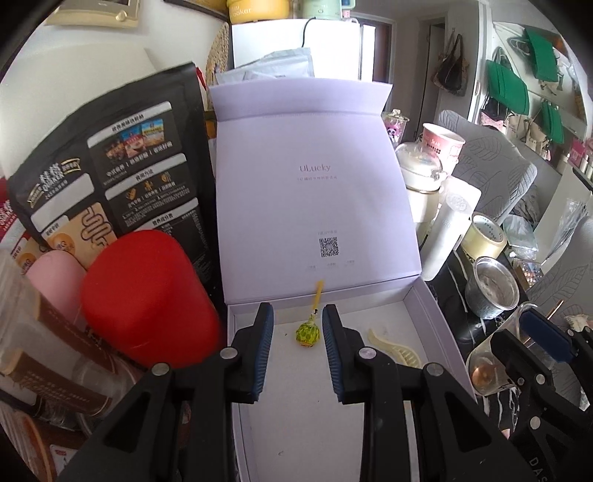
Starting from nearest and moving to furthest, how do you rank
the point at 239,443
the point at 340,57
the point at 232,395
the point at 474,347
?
the point at 232,395
the point at 239,443
the point at 474,347
the point at 340,57

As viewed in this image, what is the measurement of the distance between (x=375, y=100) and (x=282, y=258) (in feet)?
0.783

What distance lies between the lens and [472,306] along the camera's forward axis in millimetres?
249

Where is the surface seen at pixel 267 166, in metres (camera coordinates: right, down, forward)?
(-0.031, -0.093, 0.238)

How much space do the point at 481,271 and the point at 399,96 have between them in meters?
3.308

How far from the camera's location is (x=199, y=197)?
0.214 meters

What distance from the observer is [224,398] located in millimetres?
56

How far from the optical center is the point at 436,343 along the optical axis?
20.6cm

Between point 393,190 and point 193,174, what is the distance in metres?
0.221

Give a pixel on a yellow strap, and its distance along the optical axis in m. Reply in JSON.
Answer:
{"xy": [318, 296], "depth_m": 0.222}

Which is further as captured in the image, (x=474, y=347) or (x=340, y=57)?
(x=340, y=57)

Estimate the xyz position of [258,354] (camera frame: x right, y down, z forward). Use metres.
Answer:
(-0.014, 0.039, 0.080)

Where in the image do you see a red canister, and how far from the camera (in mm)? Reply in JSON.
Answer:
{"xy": [145, 297], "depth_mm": 119}

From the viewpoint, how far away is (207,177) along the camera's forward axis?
8.30 inches

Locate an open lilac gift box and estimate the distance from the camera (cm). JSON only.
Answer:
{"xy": [426, 308], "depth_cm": 22.6}

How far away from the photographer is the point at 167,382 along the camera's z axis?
5.7 cm

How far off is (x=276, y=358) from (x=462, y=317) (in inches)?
10.44

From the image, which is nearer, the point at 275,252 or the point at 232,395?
the point at 232,395

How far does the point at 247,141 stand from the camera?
241 millimetres

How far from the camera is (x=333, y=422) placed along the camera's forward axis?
17.9 centimetres
